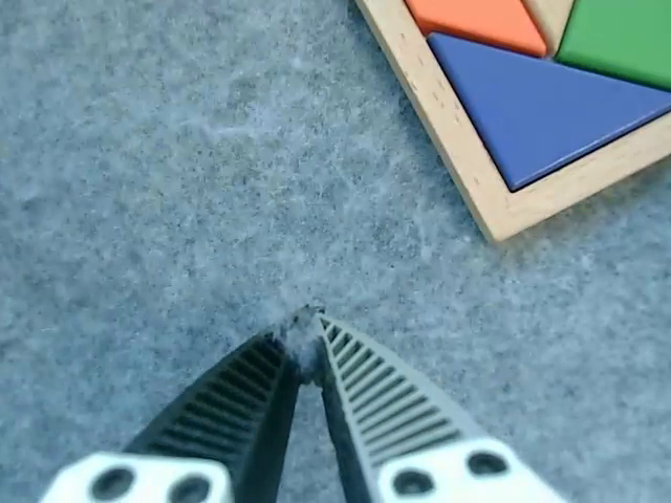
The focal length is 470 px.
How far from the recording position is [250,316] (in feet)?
0.44

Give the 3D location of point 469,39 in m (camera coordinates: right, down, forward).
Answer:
(0.036, -0.057, 0.128)

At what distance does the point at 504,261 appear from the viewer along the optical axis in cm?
12.8

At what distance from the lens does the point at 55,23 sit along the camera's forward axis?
5.73 inches

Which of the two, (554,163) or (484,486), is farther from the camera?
(554,163)

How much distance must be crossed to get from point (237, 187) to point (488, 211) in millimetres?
70

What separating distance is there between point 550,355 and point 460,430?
54mm

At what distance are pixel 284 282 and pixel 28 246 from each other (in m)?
0.08

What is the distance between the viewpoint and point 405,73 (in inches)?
5.09

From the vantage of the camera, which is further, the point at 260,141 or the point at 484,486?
the point at 260,141

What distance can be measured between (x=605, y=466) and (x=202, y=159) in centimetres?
13.7

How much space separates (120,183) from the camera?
0.14 metres

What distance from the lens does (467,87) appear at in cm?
12.7

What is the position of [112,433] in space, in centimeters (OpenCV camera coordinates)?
(-6.4, 5.1, 13.5)

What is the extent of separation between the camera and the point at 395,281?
0.427 ft

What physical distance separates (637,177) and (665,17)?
0.04 m

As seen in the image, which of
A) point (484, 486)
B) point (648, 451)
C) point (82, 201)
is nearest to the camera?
point (484, 486)

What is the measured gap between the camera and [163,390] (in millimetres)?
136

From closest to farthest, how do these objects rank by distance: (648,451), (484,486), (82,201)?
1. (484,486)
2. (648,451)
3. (82,201)

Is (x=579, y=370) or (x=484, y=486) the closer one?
(x=484, y=486)

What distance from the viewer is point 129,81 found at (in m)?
0.14

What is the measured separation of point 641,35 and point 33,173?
17.3 cm

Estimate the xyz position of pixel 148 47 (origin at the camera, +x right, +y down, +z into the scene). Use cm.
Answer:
(-5.6, -6.1, 14.2)
